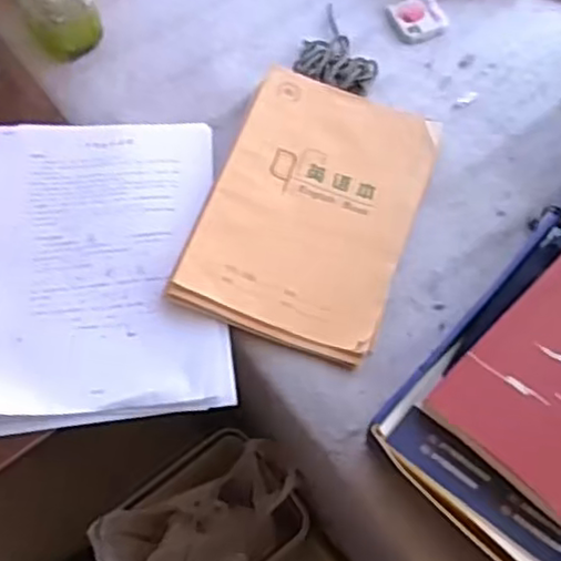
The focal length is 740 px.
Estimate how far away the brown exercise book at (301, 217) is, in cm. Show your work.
Endpoints: (353, 94), (264, 337)
Real span ≈ 24.2 cm
Span in pixels = √((353 − 264)² + (337 − 94)²) = 259 px
Distance = focal length × real span ÷ span in pixels = 740 × 24.2 ÷ 259 = 69.1 cm
